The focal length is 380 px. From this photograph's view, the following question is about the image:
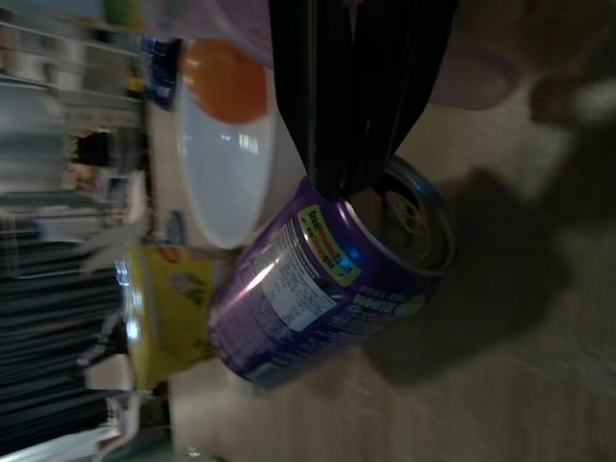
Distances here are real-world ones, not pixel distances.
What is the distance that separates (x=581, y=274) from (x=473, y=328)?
0.165 ft

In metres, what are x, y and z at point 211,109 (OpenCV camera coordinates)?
(-0.062, -0.082, 0.239)

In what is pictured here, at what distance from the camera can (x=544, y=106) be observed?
13.8cm

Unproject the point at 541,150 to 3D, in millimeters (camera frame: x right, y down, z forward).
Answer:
(83, -33, 140)

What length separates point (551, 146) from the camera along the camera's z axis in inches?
5.39

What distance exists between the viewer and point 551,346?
14.3cm

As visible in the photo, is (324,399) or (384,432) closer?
(384,432)

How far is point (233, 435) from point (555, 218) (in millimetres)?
431

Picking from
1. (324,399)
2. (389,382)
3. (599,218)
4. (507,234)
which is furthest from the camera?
(324,399)

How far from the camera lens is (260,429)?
386 millimetres

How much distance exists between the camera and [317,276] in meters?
0.13

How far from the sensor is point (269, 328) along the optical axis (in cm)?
15.6

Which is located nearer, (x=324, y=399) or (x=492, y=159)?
(x=492, y=159)

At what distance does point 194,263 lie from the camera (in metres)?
0.25

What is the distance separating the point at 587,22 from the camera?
12.5 centimetres

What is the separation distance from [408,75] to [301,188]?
72 mm

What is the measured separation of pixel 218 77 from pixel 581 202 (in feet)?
0.63

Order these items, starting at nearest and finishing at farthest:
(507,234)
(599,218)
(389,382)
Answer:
(599,218)
(507,234)
(389,382)

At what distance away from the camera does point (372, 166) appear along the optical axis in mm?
85

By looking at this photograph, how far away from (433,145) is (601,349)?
101 mm

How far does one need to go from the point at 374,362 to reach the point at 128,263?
6.35 inches

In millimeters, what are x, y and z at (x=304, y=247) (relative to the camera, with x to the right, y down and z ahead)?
(-2, 2, 132)

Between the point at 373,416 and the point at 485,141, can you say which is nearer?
the point at 485,141
